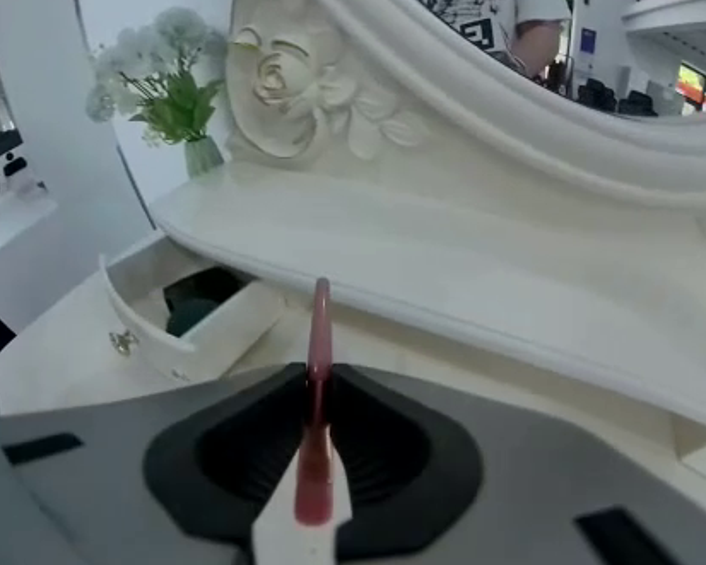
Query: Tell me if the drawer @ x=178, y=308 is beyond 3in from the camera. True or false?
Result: True
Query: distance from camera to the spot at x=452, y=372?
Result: Around 21.0cm
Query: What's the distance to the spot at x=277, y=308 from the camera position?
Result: Around 22.6cm
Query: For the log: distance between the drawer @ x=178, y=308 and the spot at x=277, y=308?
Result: Around 8.5cm
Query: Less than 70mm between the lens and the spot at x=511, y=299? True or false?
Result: False
